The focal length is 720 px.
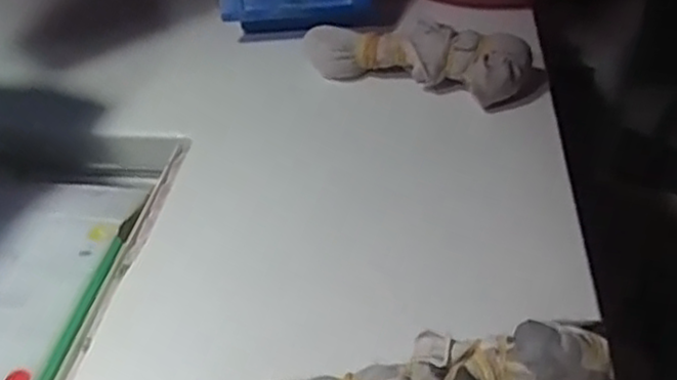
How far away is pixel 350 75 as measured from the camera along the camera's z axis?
1.786 ft

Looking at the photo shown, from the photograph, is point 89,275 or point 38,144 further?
point 38,144

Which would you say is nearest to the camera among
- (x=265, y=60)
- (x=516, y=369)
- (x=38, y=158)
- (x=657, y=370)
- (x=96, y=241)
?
(x=516, y=369)

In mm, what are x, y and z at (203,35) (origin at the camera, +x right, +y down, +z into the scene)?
(-112, -129, 602)

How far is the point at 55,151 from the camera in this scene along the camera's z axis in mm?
495

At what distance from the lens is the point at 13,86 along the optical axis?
0.553 m

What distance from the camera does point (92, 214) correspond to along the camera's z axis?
0.435m

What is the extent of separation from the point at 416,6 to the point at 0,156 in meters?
0.364

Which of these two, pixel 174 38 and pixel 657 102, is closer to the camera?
pixel 174 38

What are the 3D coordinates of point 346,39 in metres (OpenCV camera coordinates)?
(0.007, -0.113, 0.534)

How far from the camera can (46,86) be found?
550 millimetres

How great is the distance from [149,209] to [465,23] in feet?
1.136

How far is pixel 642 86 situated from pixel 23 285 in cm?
95.4

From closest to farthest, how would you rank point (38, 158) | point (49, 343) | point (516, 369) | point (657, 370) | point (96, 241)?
point (516, 369), point (49, 343), point (96, 241), point (38, 158), point (657, 370)

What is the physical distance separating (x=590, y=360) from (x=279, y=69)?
343 millimetres

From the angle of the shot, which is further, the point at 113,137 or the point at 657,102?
the point at 657,102

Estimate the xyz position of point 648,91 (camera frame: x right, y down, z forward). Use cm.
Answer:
(47.7, -15.1, 107.1)

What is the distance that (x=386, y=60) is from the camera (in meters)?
0.531

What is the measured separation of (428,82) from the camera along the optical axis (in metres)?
0.517

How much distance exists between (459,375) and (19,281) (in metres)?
0.234

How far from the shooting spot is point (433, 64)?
19.91 inches

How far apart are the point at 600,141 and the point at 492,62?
306 mm

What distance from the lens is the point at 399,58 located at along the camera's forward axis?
526 mm
